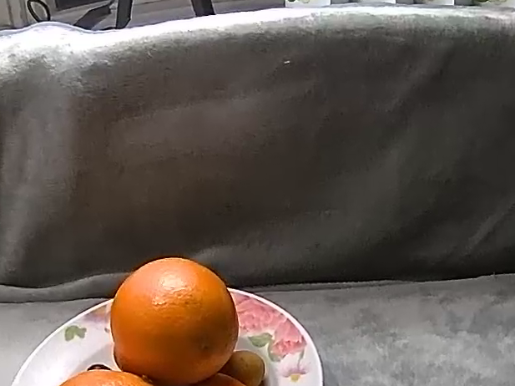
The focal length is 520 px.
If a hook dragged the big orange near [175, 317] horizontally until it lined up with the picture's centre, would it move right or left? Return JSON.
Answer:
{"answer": "right"}
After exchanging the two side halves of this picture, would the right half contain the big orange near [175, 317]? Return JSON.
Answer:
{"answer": "yes"}
